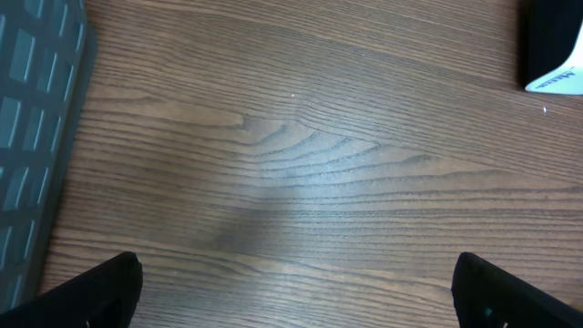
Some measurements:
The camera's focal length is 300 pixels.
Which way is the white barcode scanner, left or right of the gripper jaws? Right.
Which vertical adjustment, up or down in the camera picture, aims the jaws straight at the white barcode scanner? Nudge it up.
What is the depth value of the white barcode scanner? Close to 27.3 centimeters.
